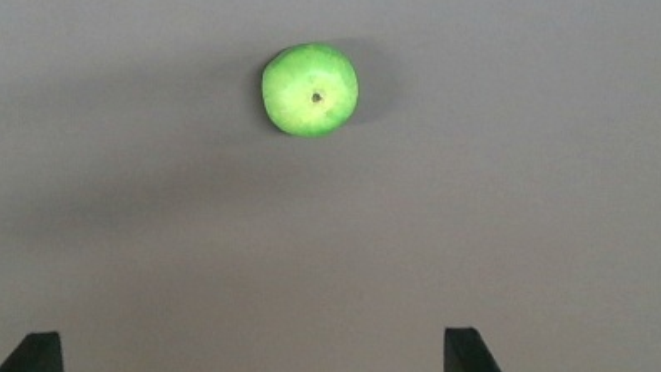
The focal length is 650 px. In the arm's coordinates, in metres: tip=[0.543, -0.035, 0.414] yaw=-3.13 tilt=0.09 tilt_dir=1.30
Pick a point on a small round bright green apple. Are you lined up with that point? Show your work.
Small round bright green apple: at (310, 82)
Spot straight below the gripper: (289, 94)
Error right in the image ≈ 0.017 m
Error up in the image ≈ 0.009 m
Image right, in the arm's axes = (cos(yaw), sin(yaw)) = (cos(-3.13), sin(-3.13)) = (-1.000, -0.012)
Image up, in the arm's axes = (-sin(yaw), cos(yaw)) = (0.012, -1.000)
Move = error right · image right + error up · image up = 0.017 · (-1.000, -0.012) + 0.009 · (0.012, -1.000) = (-0.017, -0.009) m
Target = tip + move = (0.543, -0.035) + (-0.017, -0.009) = (0.526, -0.044) m
Length of the move = √((-0.017)² + (-0.009)²) = 0.019 m
Lined up (within 0.02 m)? 0.019 < 0.02, so yes
